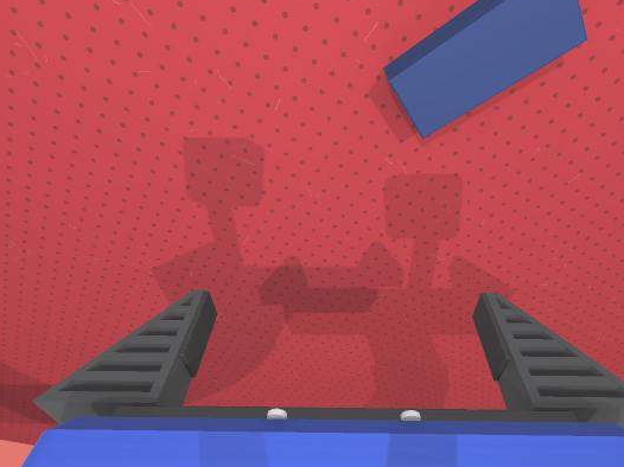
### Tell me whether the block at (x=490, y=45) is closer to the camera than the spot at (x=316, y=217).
Yes.

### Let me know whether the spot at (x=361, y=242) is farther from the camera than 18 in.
No.

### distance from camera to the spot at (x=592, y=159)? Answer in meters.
Approx. 0.193 m.

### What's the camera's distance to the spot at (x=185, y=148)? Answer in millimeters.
Approx. 208 mm.

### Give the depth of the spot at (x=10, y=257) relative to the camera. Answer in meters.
Approx. 0.277 m.

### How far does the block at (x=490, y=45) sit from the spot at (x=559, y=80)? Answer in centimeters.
Approx. 5.9 cm.

